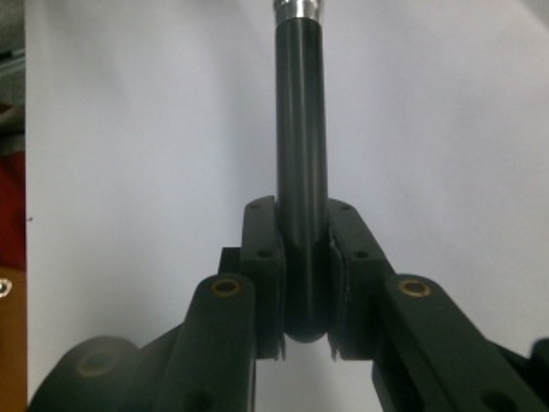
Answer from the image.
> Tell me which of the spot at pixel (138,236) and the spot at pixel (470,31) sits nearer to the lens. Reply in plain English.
The spot at pixel (138,236), by the look of it.
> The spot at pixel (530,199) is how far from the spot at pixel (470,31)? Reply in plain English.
The distance is about 10.3 cm.
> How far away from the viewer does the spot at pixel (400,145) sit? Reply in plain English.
It's 18.3 cm away.
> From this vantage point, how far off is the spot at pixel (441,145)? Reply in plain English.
Looks like 18.1 cm.
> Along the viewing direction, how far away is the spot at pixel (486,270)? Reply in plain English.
Maybe 15.5 cm.
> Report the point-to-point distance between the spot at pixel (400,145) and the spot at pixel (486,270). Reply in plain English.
I get 6.8 cm.
